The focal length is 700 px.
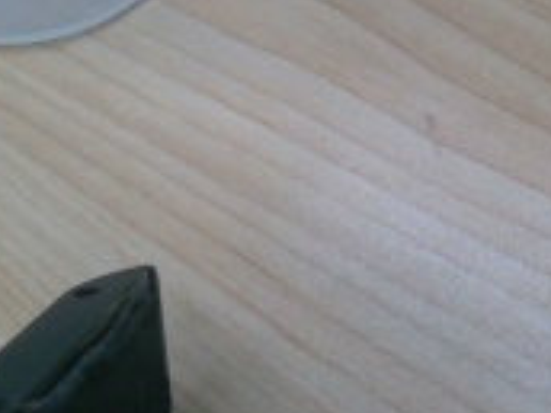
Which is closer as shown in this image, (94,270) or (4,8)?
(94,270)

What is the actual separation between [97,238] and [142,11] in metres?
0.05

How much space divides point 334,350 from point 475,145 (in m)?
0.05

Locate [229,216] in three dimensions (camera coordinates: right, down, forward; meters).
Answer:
(-0.007, 0.002, 0.121)

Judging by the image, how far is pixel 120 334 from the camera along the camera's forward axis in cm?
7.7

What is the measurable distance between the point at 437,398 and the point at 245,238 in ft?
0.14

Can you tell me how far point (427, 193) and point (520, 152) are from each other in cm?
1.9

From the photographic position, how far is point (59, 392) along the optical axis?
6.5 cm

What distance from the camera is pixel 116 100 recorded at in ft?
0.45

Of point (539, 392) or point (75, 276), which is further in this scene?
point (75, 276)

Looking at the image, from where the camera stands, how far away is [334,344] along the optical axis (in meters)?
0.11

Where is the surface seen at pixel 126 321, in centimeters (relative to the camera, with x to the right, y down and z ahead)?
(-1.6, 1.3, 7.9)

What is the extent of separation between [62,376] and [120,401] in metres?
0.01

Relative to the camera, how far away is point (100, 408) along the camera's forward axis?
0.07 m

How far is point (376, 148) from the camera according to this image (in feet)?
0.41

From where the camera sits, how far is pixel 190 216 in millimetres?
122

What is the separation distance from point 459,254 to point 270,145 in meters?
0.04

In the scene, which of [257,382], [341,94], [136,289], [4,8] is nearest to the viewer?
[136,289]

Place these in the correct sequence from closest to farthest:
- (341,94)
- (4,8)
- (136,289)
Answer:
(136,289) → (341,94) → (4,8)

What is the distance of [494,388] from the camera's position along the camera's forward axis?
0.10 m

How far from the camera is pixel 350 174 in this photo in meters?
0.12

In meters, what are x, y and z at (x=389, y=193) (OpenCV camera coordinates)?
(0.020, -0.002, 0.120)

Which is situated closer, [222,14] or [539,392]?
[539,392]
